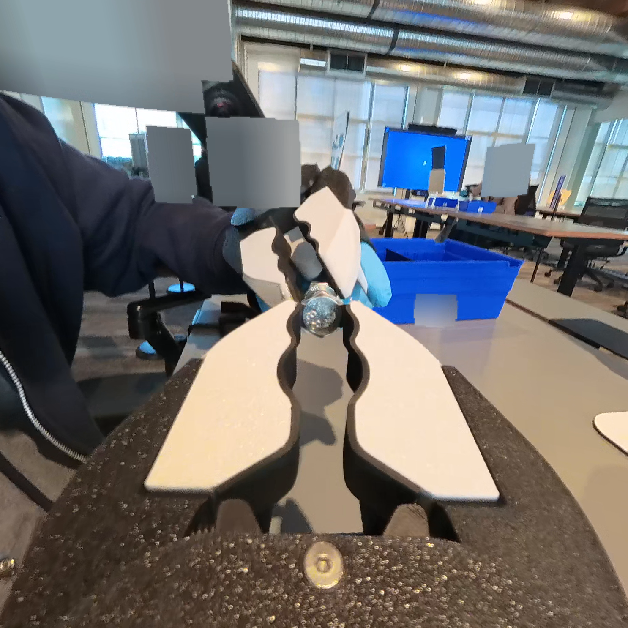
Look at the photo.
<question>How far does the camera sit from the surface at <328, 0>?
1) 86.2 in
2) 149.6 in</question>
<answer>2</answer>
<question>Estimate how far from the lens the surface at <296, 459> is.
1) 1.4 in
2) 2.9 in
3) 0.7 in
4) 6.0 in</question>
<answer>2</answer>
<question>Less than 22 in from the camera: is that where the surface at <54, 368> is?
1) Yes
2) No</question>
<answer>1</answer>
